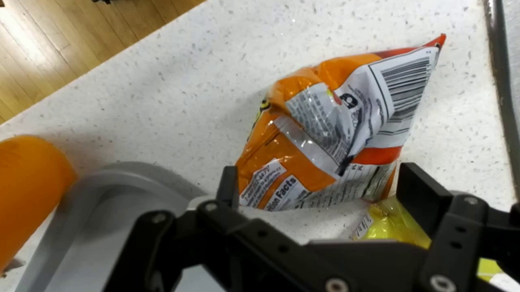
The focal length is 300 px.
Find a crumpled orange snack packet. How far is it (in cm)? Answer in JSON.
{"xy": [325, 134], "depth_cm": 15.0}
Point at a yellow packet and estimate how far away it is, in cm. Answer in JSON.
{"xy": [392, 223], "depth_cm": 18.6}
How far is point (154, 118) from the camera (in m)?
0.206
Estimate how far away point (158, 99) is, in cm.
20.0
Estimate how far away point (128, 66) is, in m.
0.191
